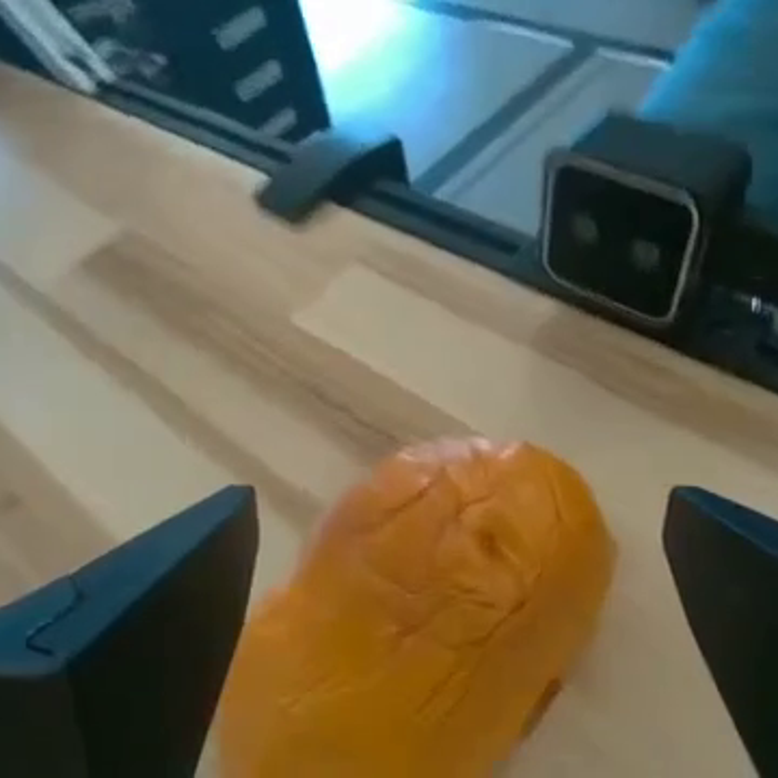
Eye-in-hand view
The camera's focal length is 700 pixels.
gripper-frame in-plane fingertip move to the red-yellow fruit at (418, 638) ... left: 0.9 cm, then down: 2.9 cm
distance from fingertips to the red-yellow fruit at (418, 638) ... 3.1 cm
